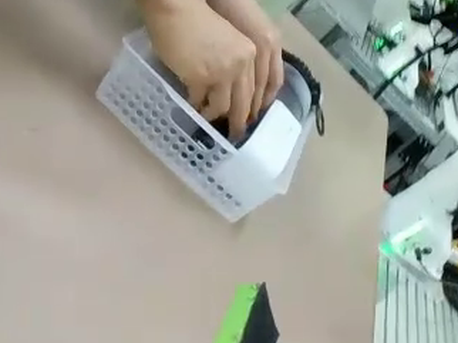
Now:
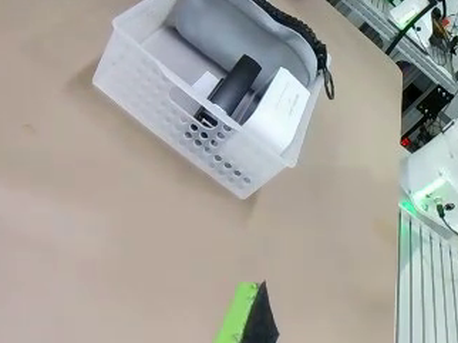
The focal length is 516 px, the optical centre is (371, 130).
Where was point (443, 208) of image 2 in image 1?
[420, 251]
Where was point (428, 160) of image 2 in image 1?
[409, 204]
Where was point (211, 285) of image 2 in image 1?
[199, 299]
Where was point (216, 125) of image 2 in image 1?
[213, 148]
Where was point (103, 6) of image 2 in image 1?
[110, 24]
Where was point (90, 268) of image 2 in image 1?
[85, 269]
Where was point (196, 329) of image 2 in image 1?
[183, 339]
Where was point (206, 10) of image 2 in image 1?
hidden
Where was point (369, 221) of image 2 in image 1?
[350, 255]
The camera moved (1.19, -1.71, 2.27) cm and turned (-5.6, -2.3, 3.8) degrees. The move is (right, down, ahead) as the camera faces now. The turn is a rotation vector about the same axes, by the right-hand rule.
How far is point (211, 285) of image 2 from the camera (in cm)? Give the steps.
In image 1: (199, 299)
Lens distortion: too large to triangulate
Estimated depth ≈ 40.2 cm
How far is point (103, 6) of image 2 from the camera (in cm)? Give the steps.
In image 1: (110, 24)
Lens distortion: too large to triangulate
Estimated depth ≈ 53.0 cm
